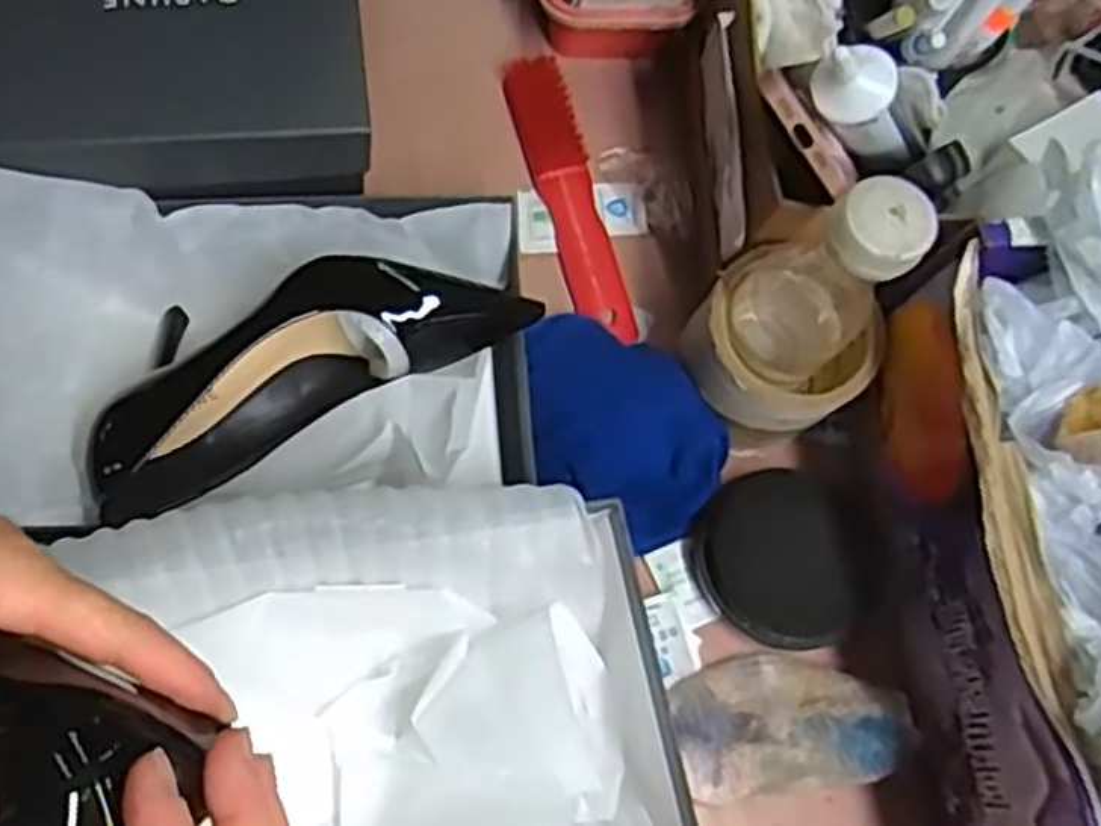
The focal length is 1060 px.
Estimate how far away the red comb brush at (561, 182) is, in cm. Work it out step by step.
Edges: (532, 56), (618, 338)
Real span across the line of sight ≈ 17.8 cm
Apparent span = √((618 - 532)² + (338 - 56)²) = 295 px
Depth = focal length · real span / apparent span = 1060 · 17.8 / 295 = 64.0 cm
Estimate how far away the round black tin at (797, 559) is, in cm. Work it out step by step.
Edges: (687, 557), (881, 557)
Real span across the line of sight ≈ 10.1 cm
Apparent span = 881 - 687 = 194 px
Depth = focal length · real span / apparent span = 1060 · 10.1 / 194 = 55.2 cm
